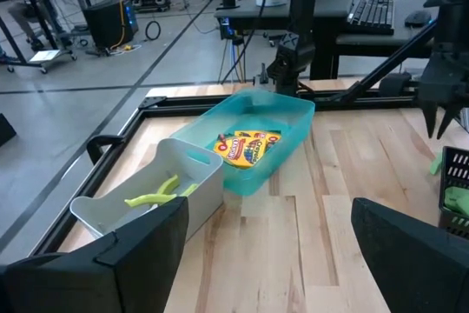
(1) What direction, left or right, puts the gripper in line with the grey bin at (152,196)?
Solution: left
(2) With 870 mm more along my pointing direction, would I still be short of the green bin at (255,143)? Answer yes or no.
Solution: no
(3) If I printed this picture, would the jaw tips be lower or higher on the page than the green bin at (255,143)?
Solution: lower
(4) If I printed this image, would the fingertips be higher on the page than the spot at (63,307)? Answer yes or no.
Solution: yes
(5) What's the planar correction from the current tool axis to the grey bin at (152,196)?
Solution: 0.153 m left; 0.145 m down
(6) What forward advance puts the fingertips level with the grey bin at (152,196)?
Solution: 0.288 m
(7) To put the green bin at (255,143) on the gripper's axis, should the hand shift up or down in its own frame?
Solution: down
